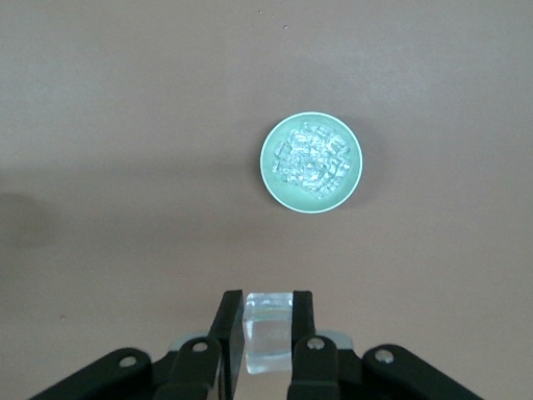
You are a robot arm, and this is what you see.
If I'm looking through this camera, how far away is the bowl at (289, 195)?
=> 0.562 m
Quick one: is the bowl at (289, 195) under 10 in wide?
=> yes
